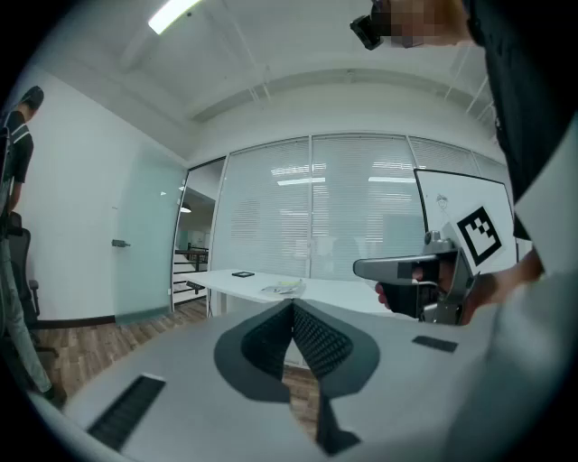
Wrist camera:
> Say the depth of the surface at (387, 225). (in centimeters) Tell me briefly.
It's 94.3 cm away.
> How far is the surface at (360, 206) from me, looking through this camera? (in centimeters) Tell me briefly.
The camera is 103.1 cm from the surface at (360, 206).
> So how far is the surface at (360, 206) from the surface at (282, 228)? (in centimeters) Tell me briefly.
69.1 cm
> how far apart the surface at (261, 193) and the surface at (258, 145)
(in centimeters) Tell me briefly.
Roughly 63.6 cm in a straight line.
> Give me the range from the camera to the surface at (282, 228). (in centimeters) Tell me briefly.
Roughly 119.1 cm.
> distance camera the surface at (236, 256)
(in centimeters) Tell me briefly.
Looks like 127.4 cm.
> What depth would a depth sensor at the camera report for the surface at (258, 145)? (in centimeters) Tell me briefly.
That's 142.0 cm.
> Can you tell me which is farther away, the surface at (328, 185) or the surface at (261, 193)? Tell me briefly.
The surface at (261, 193) is farther.
